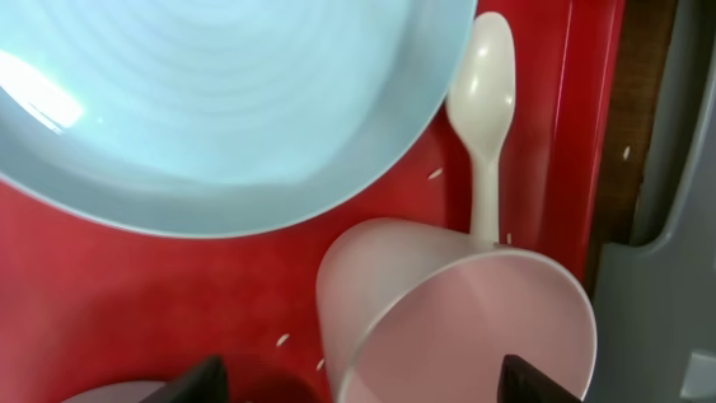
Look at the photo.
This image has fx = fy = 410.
The straight-line distance between the gripper tips and the red tray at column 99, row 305 is 4.6 inches.
The white spoon is located 4.8 inches from the end effector's fingertips.
